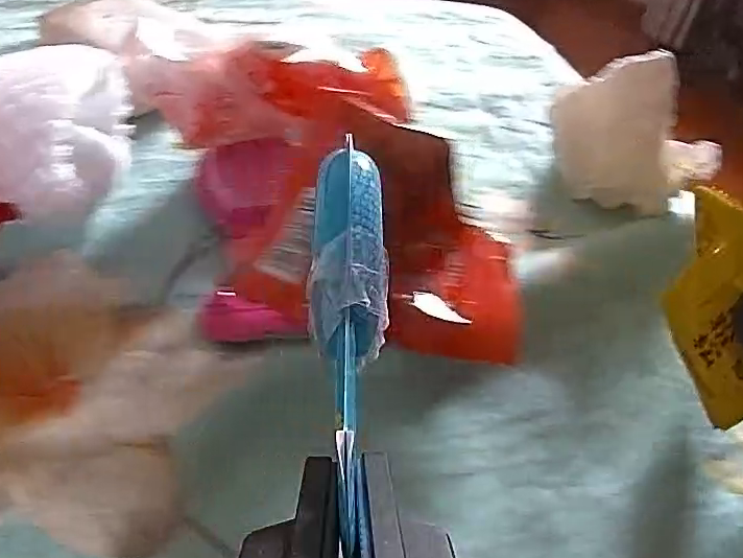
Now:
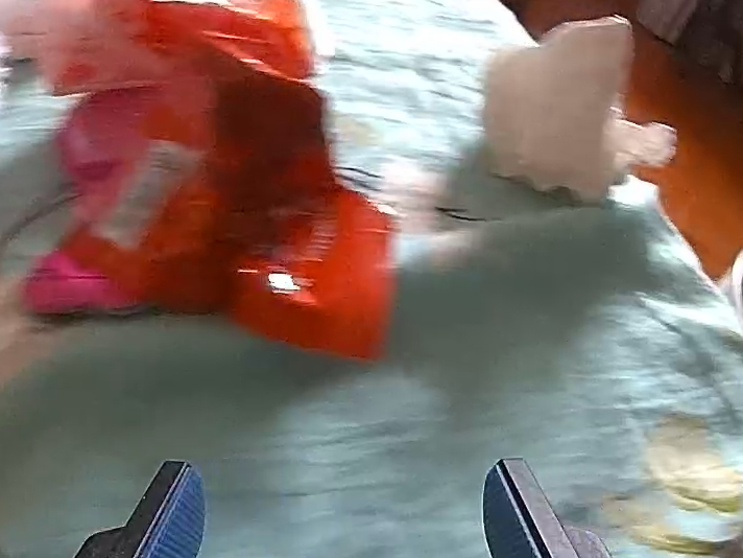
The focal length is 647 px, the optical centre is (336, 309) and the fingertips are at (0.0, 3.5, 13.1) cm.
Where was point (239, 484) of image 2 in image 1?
[417, 471]
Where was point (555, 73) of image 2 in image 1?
[616, 106]
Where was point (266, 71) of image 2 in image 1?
[394, 123]
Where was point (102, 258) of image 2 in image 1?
[271, 292]
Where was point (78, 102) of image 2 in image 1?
[206, 155]
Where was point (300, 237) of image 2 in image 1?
[436, 266]
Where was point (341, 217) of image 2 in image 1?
[467, 248]
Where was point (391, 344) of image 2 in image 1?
[524, 348]
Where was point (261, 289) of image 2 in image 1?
[414, 312]
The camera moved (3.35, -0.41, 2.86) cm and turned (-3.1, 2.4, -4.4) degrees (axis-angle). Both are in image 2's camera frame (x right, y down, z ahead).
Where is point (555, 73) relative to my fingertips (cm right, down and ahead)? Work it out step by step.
Match in image 1: (616, 106)
Lens distortion: too large to triangulate
Depth ≈ 21.1 cm
Right of the camera ≈ 7.8 cm
Down from the camera ≈ -8.4 cm
From the fingertips = (right, down, depth) - fingertips = (7.8, -8.4, 21.1) - (0.0, 3.5, 13.1) = (7.8, -11.9, 8.0) cm
Is that point where the fingertips would close? no
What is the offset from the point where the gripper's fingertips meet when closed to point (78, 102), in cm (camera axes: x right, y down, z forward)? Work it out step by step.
Match in image 1: (206, 155)
Lens distortion: too large to triangulate
Depth ≈ 19.0 cm
Right of the camera ≈ -8.4 cm
Down from the camera ≈ -6.7 cm
From the fingertips = (right, down, depth) - fingertips = (-8.4, -6.7, 19.0) - (0.0, 3.5, 13.1) = (-8.4, -10.2, 5.9) cm
Is that point where the fingertips would close? no
